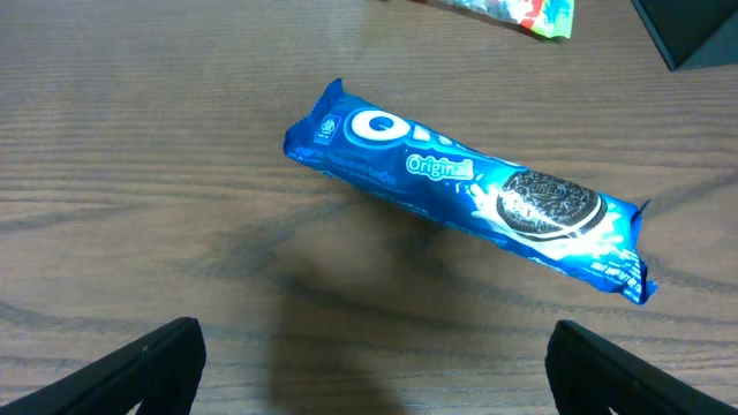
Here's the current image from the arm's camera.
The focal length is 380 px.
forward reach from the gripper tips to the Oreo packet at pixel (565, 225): 7.5 cm.
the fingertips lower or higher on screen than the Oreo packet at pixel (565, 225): Lower.
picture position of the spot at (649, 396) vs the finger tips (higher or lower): Lower.
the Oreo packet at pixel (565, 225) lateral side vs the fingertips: Right.
